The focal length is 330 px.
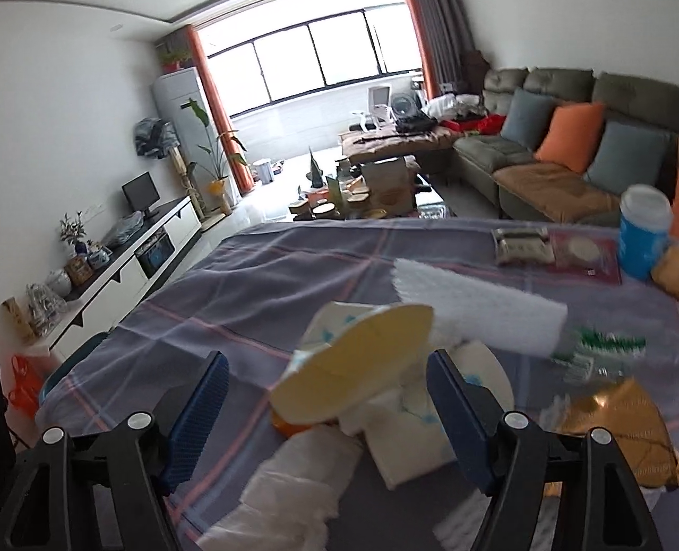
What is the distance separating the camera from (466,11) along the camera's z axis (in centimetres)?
253.8

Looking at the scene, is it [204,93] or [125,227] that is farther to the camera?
[204,93]

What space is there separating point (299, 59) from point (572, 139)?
14.107 ft

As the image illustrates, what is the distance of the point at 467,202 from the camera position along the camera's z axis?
2.025 m

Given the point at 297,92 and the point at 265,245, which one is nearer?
the point at 265,245

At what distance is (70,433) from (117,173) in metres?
2.831

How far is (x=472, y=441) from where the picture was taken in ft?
0.238

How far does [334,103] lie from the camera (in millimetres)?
4476

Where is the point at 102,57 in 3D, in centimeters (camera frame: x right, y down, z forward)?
(-222.5, -207.6, 193.3)

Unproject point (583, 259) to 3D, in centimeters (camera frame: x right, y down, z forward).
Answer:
(24.4, -1.4, 25.9)

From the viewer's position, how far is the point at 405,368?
0.154 meters

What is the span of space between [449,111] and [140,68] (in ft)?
10.713

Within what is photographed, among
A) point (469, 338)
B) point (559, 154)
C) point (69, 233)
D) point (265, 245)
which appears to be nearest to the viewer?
point (469, 338)

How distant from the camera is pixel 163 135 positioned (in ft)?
8.743

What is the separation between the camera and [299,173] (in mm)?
3998

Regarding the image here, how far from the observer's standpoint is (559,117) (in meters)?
1.341

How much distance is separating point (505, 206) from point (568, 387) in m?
1.580
